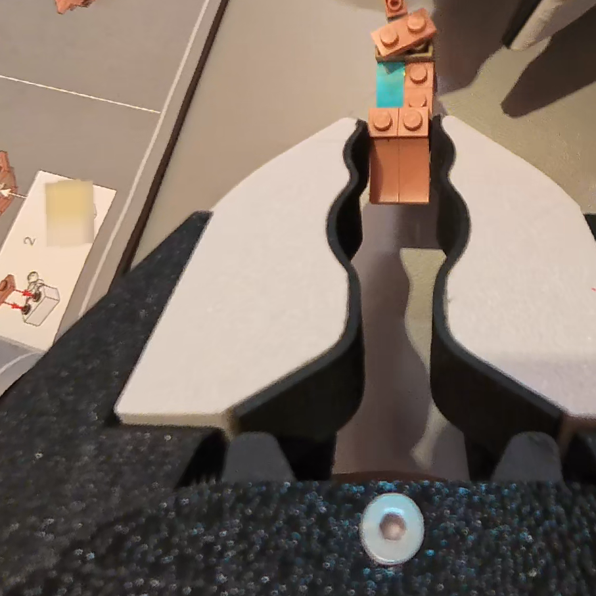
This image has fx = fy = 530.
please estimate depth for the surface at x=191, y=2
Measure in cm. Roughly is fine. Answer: 19
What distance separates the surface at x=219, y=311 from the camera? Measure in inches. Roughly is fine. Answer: 3
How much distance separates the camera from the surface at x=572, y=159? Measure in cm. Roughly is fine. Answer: 15
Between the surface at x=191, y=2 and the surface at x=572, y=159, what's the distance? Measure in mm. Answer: 152
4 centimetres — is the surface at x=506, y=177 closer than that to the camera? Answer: no
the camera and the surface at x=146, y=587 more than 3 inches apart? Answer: no
